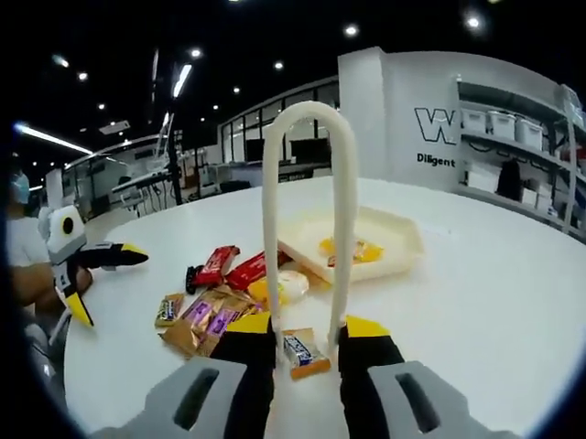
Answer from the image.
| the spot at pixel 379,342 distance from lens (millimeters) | 73 |
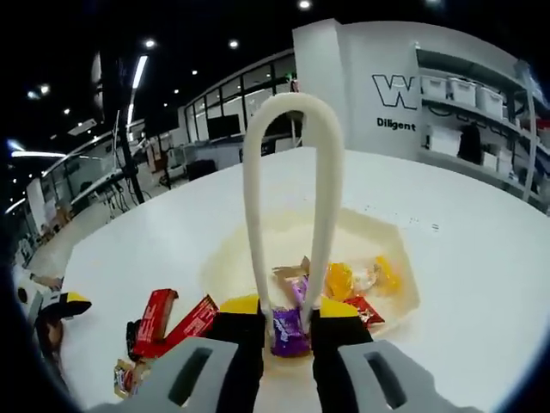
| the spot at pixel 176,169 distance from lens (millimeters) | 3505 |
